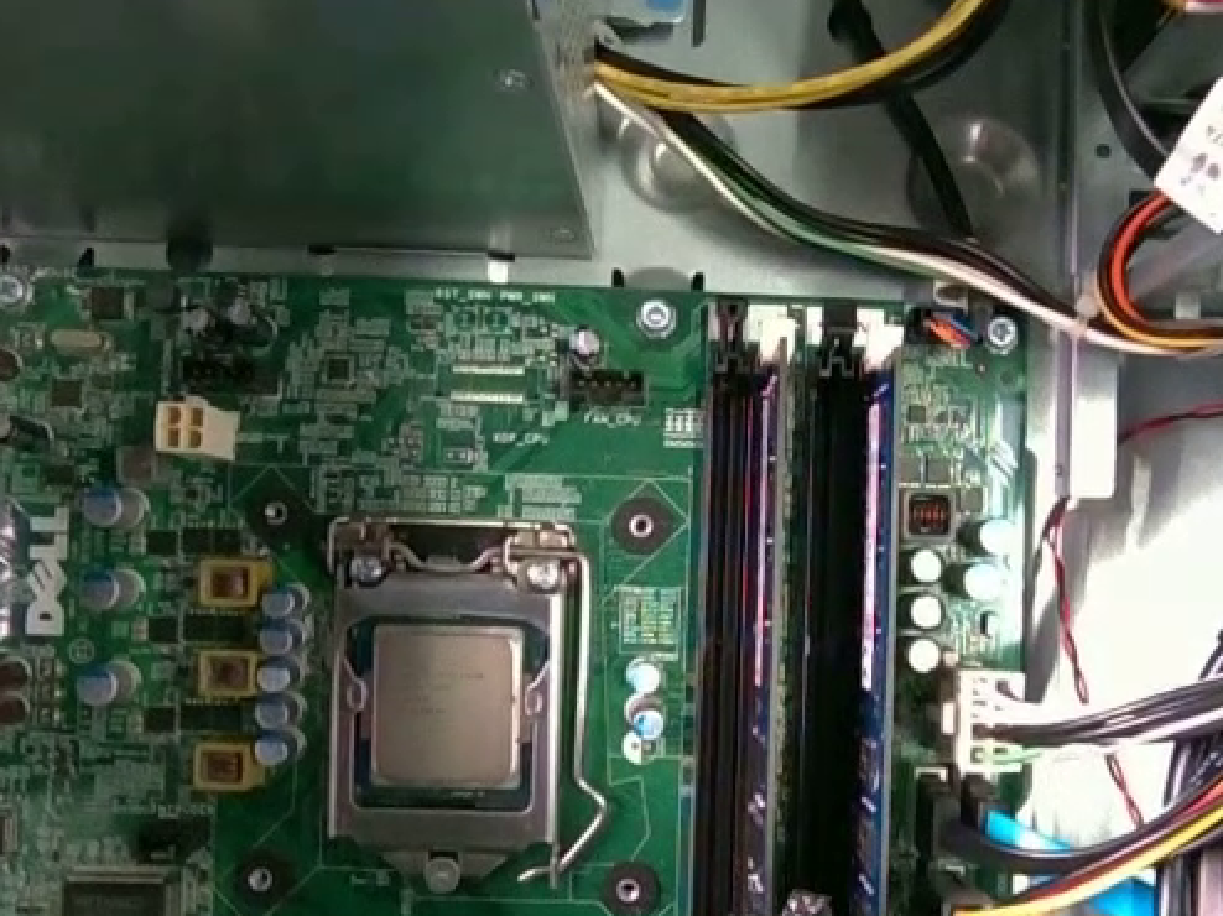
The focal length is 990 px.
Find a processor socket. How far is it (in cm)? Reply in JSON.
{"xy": [446, 714], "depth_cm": 19.6}
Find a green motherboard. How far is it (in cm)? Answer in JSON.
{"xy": [419, 389], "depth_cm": 20.3}
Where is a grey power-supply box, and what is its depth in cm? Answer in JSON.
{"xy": [246, 95], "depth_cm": 14.5}
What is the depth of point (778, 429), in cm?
19.4
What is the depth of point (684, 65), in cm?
21.7
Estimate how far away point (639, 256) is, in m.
0.214
